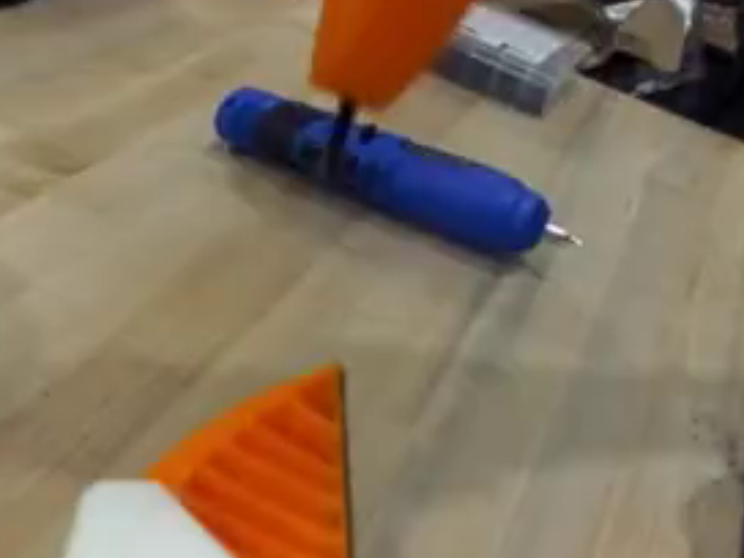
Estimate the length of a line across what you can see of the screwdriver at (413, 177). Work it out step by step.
Real size ≈ 23.6 cm
Edges: (225, 99), (576, 245)
Size in pixels = √((576 − 225)² + (245 − 99)²) = 380 px
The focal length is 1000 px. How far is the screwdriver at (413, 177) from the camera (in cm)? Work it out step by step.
Depth = focal length × real size ÷ size in pixels = 1000 × 23.6 ÷ 380 = 62.1 cm
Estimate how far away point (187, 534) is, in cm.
14.6
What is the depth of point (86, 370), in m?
0.417
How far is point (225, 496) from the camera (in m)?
0.163
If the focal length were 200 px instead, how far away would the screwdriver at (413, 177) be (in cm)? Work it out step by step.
Depth = focal length × real size ÷ size in pixels = 200 × 23.6 ÷ 380 = 12.4 cm
